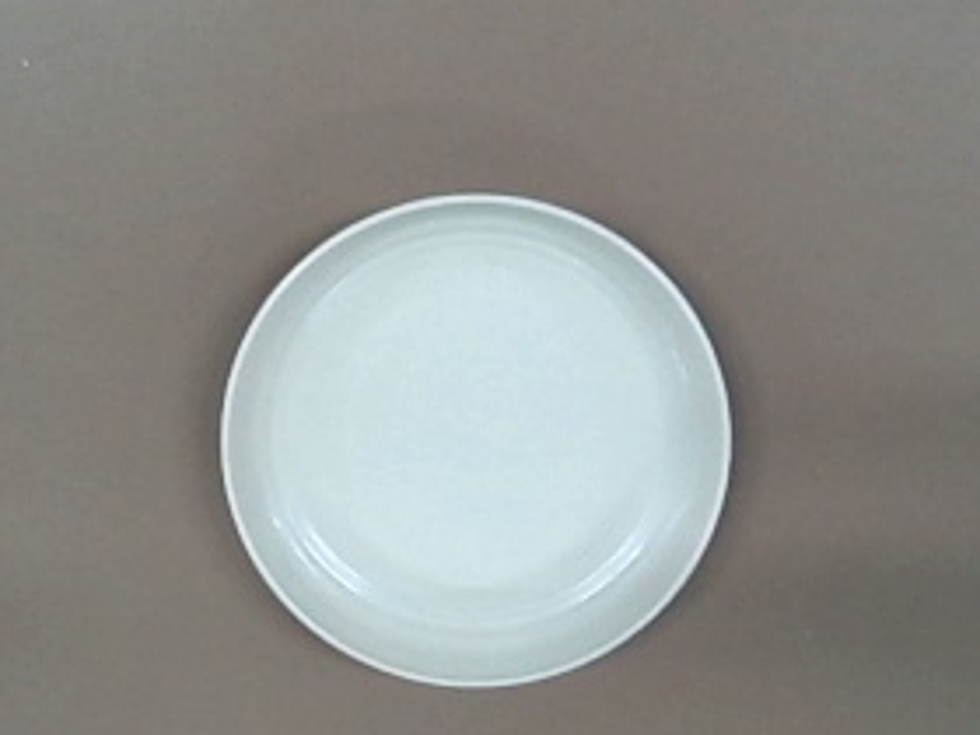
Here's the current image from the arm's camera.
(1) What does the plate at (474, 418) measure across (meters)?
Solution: It measures about 0.199 m.
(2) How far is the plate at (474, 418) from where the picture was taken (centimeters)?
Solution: It's 54.7 cm away.
